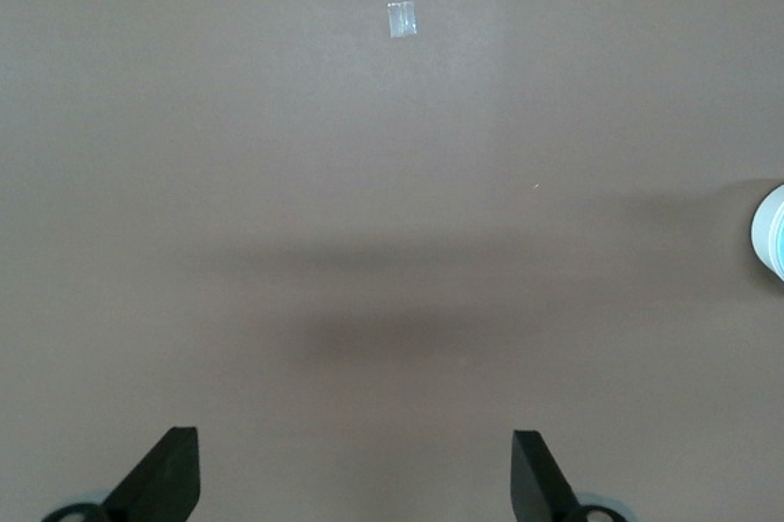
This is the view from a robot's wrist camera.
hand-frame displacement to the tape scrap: right: 22 millimeters, up: 236 millimeters and forward: 346 millimeters
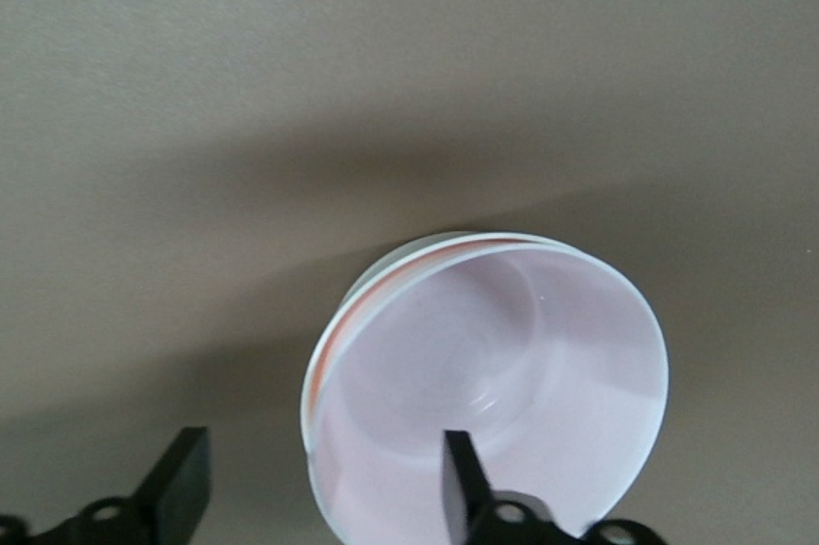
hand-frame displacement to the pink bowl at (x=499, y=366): right: 65 millimeters, up: 8 millimeters and forward: 58 millimeters
